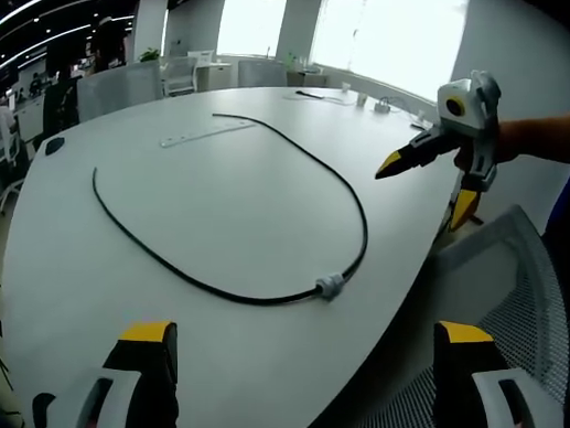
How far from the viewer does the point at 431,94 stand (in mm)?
1893

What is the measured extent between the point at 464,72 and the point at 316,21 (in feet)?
6.64

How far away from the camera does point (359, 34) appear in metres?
2.13

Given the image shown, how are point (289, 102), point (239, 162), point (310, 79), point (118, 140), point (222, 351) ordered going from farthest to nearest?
point (310, 79), point (289, 102), point (118, 140), point (239, 162), point (222, 351)

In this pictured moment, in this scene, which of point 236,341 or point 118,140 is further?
point 118,140

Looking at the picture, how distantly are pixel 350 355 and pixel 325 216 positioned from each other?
0.735 feet

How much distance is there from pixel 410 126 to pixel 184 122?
1.22m

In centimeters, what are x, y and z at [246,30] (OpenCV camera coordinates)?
(-80.2, -341.1, 331.1)

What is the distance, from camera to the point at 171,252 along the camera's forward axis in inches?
10.84

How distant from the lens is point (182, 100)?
90.3 centimetres

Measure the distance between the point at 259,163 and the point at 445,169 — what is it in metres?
0.69

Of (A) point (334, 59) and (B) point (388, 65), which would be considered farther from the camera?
(A) point (334, 59)

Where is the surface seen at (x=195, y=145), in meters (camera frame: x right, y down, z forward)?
(-0.222, -0.170, 0.531)

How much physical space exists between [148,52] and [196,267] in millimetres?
4152

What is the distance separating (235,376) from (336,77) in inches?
123.66

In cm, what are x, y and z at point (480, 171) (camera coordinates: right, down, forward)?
(21.9, -5.1, 19.3)

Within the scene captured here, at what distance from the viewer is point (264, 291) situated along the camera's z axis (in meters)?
0.25

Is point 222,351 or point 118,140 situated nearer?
point 222,351

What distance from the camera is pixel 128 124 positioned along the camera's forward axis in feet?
2.10

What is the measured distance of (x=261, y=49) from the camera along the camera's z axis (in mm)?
3270

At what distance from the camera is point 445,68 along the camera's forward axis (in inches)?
64.60

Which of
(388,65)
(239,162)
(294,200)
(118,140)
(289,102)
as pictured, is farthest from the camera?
(388,65)

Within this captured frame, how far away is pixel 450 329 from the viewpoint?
77 mm
